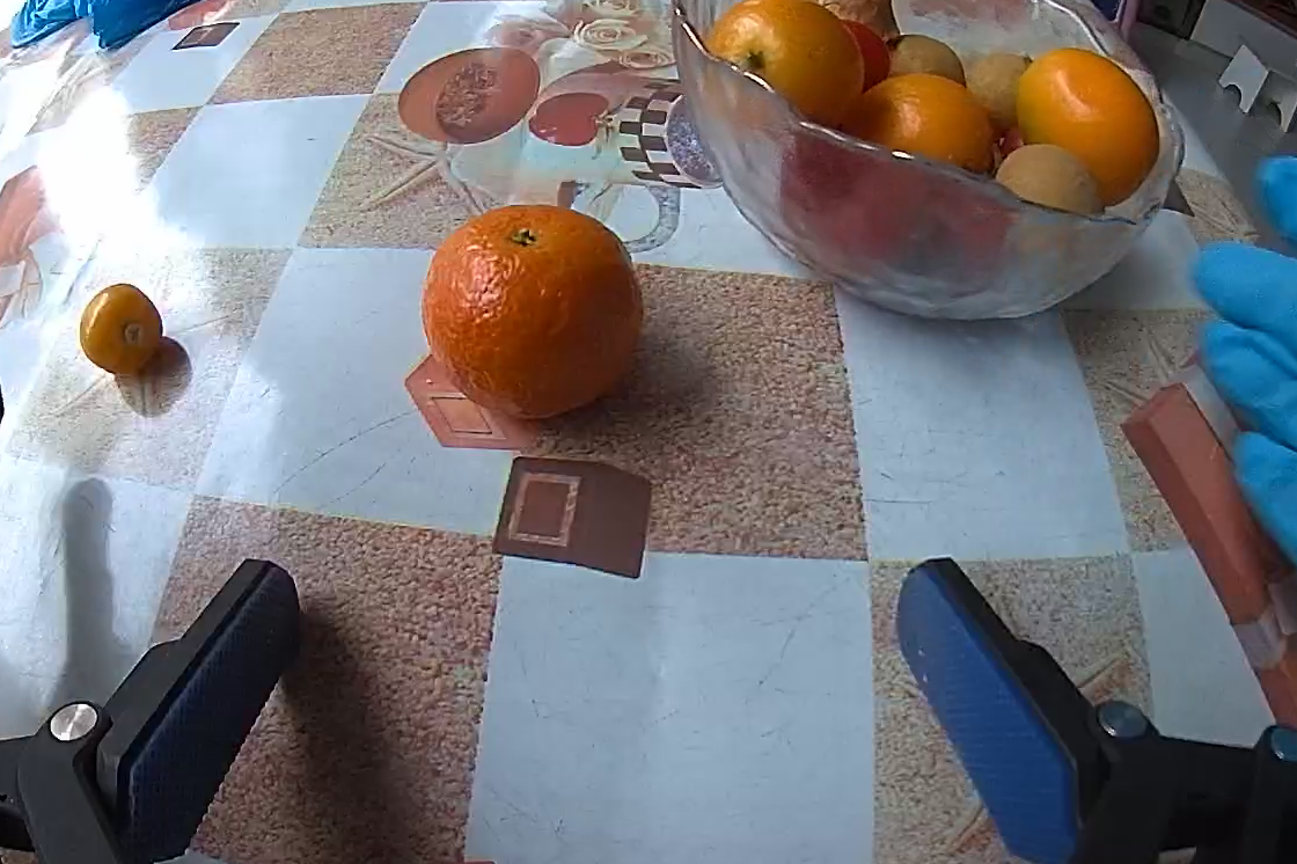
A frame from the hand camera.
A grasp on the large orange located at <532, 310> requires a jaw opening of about 0.037m.
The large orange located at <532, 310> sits 0.111m from the camera.
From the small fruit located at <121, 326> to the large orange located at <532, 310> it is 0.095m.
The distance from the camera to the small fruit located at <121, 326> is 0.130m.
